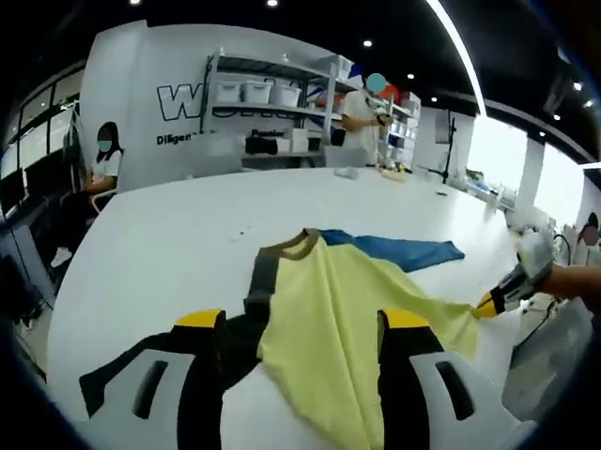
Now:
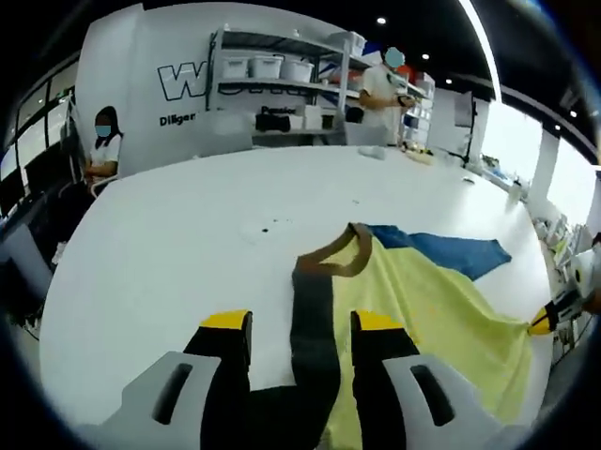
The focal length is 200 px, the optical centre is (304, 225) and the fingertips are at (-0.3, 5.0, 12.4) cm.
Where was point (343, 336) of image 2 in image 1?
[278, 307]
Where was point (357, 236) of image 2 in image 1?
[308, 237]
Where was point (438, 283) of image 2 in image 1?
[369, 270]
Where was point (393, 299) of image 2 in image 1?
[325, 282]
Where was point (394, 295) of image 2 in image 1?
[326, 279]
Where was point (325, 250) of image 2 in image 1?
[281, 245]
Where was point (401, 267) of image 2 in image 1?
[338, 258]
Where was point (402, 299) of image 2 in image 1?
[333, 282]
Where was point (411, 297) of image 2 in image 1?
[342, 281]
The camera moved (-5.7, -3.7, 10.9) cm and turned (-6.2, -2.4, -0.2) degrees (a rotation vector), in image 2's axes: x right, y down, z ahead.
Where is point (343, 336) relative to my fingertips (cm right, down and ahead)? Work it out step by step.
In image 1: (278, 307)
Lens distortion: too large to triangulate
Depth by eye ≈ 16.6 cm
Right of the camera ≈ 3.6 cm
Down from the camera ≈ 10.5 cm
Offset = (right, down, depth) − fingertips = (3.6, 10.5, 16.6) − (-0.3, 5.0, 12.4) = (3.9, 5.5, 4.2) cm
Between the fingers? no
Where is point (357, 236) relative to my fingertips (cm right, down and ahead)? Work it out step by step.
In image 1: (308, 237)
Lens distortion: small
Without the rotation = (308, 237) rotated by (6.2, 2.4, 0.2) degrees = (316, 215)
Shift in x = 316 − 357 = -41 px
Pixels from centre = 316 − 304 = 12 px
Depth = (focal length × move right − pixels from centre × move ahead) ÷ shift = (200 × (-5.7) − 12 × 10.9) ÷ (-41) = (-1140 − 130.8) ÷ (-41) = -1270.8 ÷ (-41) = 31.0 cm
Right of the camera = (x − centre x) × depth ÷ focal length = (357 − 304) × 31.0 ÷ 200 = 8.2 cm
Down from the camera = (y − centre y) × depth ÷ focal length = (236 − 225) × 31.0 ÷ 200 = 1.7 cm
Offset = (right, down, depth) − fingertips = (8.2, 1.7, 31.0) − (-0.3, 5.0, 12.4) = (8.5, -3.3, 18.6) cm
Between the fingers? no
